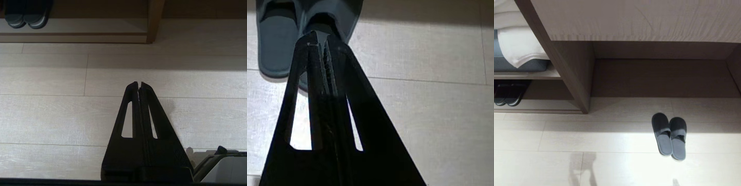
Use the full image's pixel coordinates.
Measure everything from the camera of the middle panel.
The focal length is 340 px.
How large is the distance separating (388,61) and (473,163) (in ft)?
0.788

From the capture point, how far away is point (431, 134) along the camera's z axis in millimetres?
685

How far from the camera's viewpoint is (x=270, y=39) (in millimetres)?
635

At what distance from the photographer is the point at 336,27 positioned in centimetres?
62.0

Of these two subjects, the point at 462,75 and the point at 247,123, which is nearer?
the point at 247,123

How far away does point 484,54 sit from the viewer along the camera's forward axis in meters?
0.740

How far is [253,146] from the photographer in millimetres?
608

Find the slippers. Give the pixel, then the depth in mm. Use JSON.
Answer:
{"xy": [279, 24], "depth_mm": 642}

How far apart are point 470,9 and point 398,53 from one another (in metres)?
0.185

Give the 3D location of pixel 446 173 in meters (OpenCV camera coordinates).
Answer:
(0.132, 0.142, 0.677)

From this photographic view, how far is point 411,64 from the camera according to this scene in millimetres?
705

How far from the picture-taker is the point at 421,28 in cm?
72.4

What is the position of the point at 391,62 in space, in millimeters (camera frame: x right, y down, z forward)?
(38, -61, 697)

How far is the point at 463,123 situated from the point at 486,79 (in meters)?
0.102

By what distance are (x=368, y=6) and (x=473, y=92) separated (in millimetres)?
264

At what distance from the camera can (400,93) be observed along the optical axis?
0.688m
